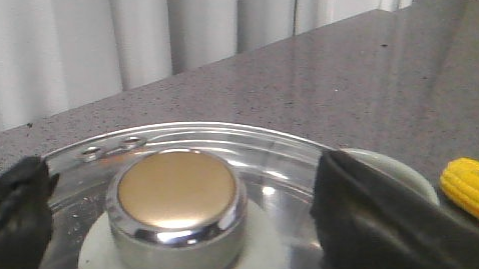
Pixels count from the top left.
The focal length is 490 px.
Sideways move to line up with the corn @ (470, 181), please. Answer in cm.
right: 22.9 centimetres
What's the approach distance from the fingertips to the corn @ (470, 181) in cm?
23.3 centimetres
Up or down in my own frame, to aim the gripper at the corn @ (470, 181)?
down
